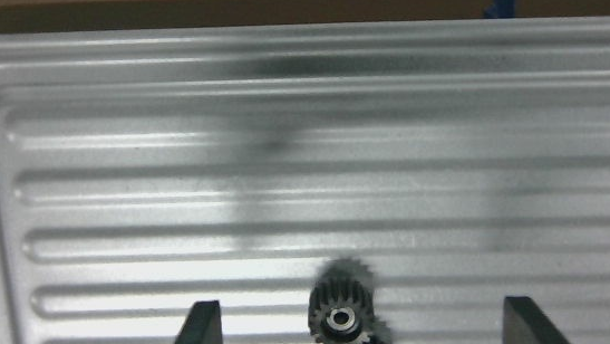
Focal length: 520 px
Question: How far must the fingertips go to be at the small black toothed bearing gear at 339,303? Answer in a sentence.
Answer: From the fingertips, the distance to the small black toothed bearing gear at 339,303 comes to 0.3 in.

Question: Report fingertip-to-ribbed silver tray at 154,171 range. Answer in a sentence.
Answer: Distance from the claw tips to the ribbed silver tray is estimated at 3.2 in.

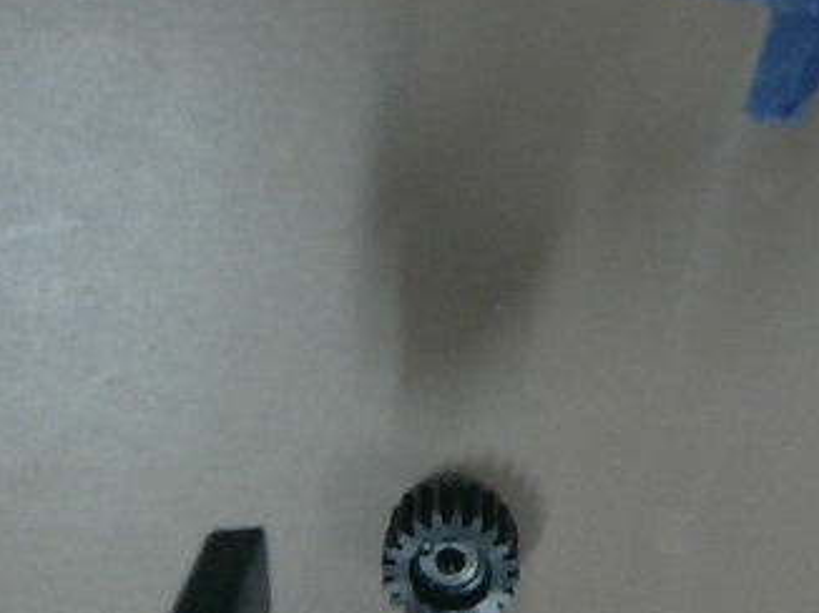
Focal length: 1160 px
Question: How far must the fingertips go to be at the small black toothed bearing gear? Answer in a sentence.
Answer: From the fingertips, the distance to the small black toothed bearing gear comes to 1.2 in.

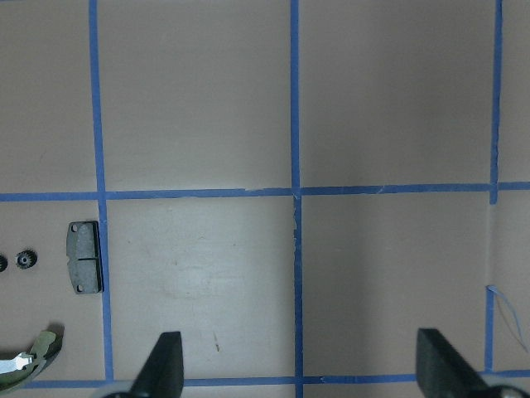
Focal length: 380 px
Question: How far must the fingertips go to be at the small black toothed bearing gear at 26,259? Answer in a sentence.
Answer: From the fingertips, the distance to the small black toothed bearing gear at 26,259 comes to 17.2 in.

